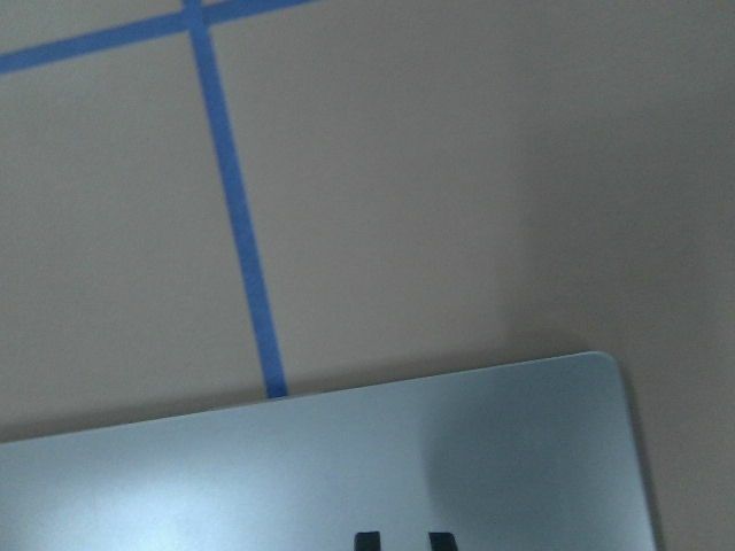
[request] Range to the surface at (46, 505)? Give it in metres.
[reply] ~0.240 m
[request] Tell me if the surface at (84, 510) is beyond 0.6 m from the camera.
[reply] nope
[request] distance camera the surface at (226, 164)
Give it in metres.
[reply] ~0.242 m
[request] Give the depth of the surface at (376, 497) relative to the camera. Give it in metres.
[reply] ~0.225 m
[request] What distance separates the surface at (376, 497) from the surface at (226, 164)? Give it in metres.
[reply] ~0.160 m
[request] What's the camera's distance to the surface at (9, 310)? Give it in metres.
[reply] ~0.253 m
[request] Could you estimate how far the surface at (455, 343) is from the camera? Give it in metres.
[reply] ~0.233 m
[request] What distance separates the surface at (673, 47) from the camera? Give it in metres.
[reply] ~0.225 m
